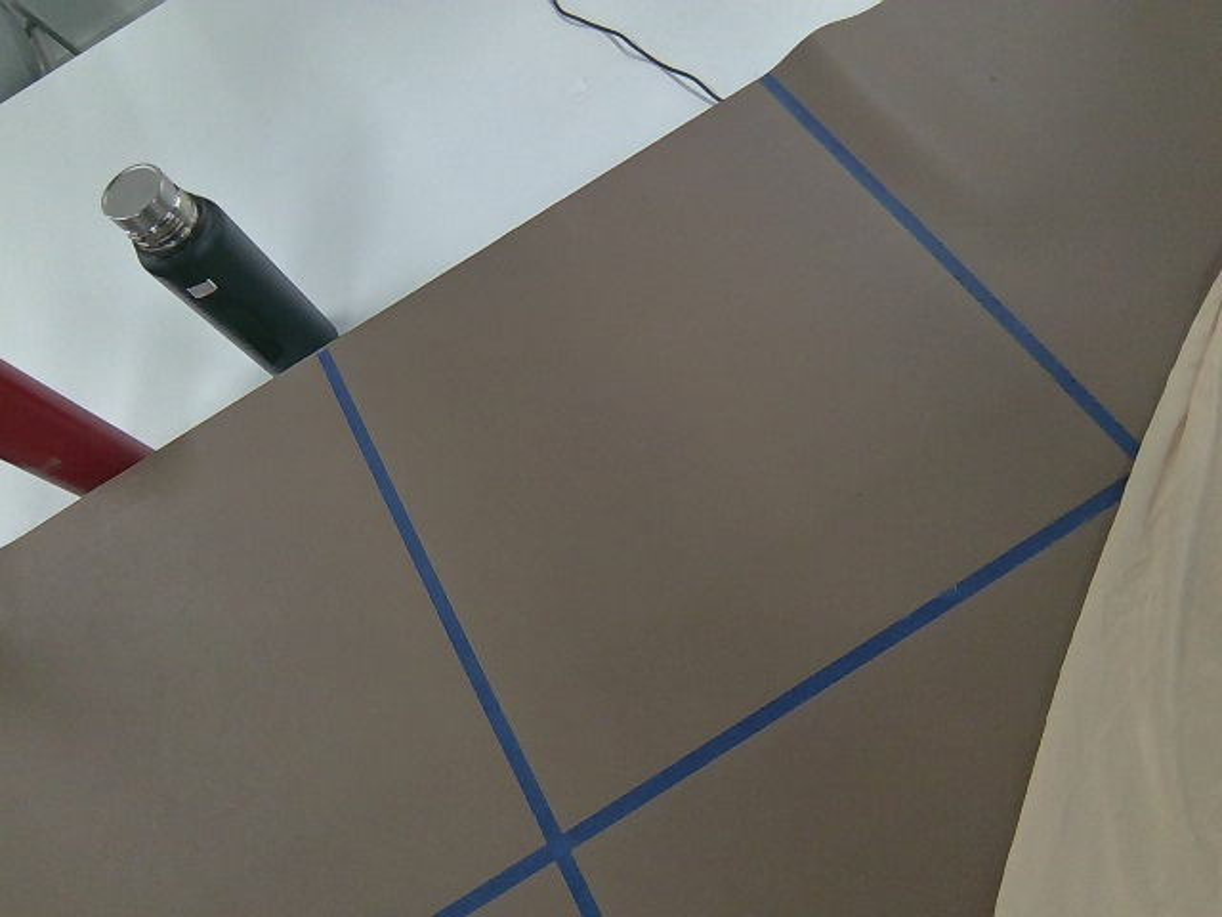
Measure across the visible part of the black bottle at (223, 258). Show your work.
True size ≈ 6.5 cm
Opposite edges: (183, 299), (246, 236)
Apparent size = √((246 − 183)² + (299 − 236)²) = 89 px
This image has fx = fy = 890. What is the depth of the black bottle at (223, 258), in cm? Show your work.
Depth = focal length × true size ÷ apparent size = 890 × 6.5 ÷ 89 = 65.0 cm
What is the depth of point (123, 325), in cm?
87.7
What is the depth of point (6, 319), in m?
0.915
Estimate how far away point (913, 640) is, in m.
0.502
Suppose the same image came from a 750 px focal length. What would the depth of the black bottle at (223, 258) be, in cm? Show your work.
Depth = focal length × true size ÷ apparent size = 750 × 6.5 ÷ 89 = 54.8 cm
